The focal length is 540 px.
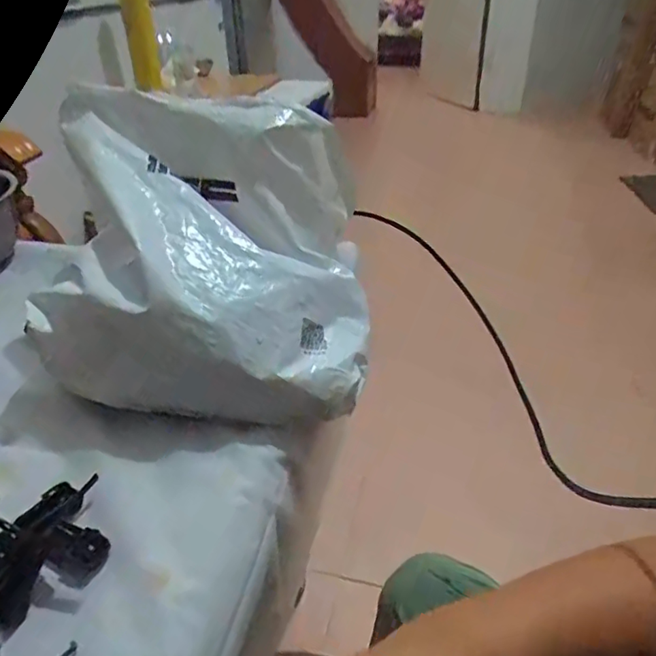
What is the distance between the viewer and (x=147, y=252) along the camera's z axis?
41.9 cm

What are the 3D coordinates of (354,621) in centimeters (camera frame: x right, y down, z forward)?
(4.5, 48.8, 89.3)

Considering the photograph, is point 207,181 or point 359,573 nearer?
point 207,181

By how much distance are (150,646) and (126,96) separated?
46.3 centimetres

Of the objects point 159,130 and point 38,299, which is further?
point 159,130

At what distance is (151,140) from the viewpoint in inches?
20.55

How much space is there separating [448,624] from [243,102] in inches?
18.97

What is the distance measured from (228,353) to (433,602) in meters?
0.277

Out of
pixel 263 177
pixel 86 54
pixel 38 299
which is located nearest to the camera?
pixel 38 299

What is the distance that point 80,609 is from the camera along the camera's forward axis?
1.046ft

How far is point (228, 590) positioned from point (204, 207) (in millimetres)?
310

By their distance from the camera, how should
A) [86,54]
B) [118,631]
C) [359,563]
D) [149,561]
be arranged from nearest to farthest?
[118,631]
[149,561]
[359,563]
[86,54]

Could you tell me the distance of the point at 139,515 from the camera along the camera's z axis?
36.7 centimetres

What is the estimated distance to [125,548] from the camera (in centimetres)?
34.8

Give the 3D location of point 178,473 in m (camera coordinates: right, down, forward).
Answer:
(-0.109, 0.106, 0.391)

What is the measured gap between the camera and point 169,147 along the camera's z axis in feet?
1.695

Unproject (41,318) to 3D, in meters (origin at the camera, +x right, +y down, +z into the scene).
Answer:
(-0.232, -0.007, 0.436)

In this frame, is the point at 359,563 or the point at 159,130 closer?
the point at 159,130

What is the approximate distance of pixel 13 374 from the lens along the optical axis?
1.622 feet

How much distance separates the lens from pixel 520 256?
0.650 m

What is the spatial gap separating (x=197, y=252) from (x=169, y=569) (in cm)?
23.9

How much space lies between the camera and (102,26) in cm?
176.6

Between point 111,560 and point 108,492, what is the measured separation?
5.5 centimetres
